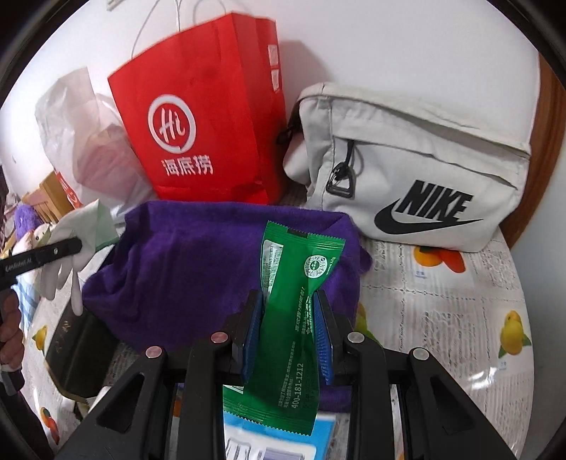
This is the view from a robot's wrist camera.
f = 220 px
How far off is the spot at (370, 316) from whoever took this picture? No need to be exact. Say it as you would aloud.
two hundred four millimetres
Does the camera see the spot at (301, 278) at a greater distance than the spot at (386, 181)? (Y/N)
N
Is the spot at (301, 146) in front of the spot at (270, 338), as seen from the camera? (Y/N)
N
The spot at (365, 304) is how far from the camera? No need to be exact. Say it as you would aloud.
two hundred fourteen millimetres
What's the depth to the spot at (459, 247)? No need to be exact. Say it as you would aloud.
two hundred twenty-seven millimetres
